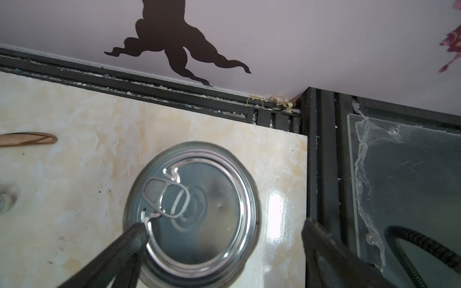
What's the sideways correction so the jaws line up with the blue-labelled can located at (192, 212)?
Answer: left by 1.9 centimeters
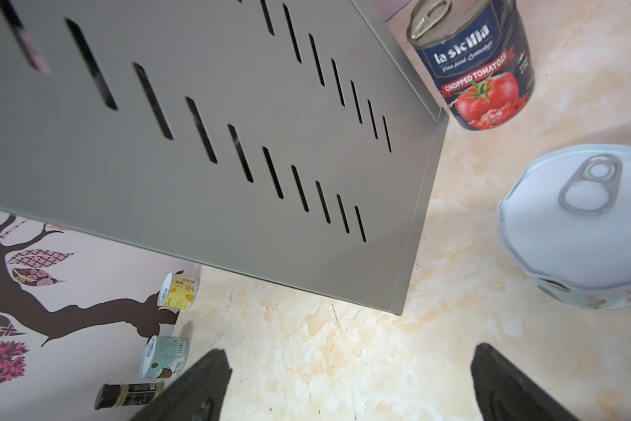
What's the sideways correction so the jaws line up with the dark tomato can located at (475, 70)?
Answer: right by 10.2 centimeters
